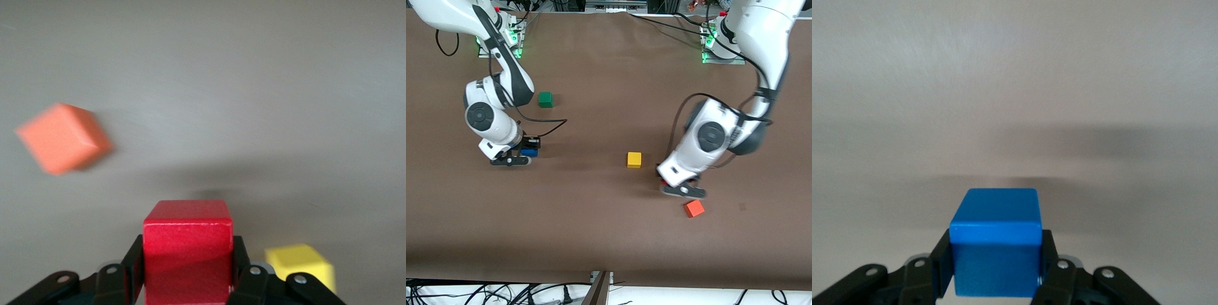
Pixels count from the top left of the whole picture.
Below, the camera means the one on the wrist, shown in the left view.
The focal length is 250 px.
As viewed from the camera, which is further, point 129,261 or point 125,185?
point 125,185

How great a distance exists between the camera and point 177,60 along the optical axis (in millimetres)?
275

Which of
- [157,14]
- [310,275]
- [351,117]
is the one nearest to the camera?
[310,275]

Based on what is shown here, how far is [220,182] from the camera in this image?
28.6 centimetres

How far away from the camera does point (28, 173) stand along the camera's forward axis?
27.2cm

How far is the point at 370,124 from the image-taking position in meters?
0.293

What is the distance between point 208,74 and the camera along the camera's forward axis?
27.8cm

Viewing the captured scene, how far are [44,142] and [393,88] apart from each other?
15.18 inches

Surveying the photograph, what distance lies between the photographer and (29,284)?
0.918 feet

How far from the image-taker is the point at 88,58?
269mm

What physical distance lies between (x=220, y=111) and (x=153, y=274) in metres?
0.192

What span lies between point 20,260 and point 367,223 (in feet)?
1.348

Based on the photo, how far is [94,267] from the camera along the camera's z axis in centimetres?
28.3

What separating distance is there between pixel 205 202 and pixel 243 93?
155mm

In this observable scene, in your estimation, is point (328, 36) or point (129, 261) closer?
point (129, 261)

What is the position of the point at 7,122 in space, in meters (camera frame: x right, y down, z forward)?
(-0.217, -0.036, 0.268)

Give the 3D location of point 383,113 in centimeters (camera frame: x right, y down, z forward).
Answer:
(21.5, -5.0, 29.3)

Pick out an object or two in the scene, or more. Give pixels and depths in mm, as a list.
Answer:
- red block [187,238]: 132 mm
- yellow cube [302,267]: 255 mm
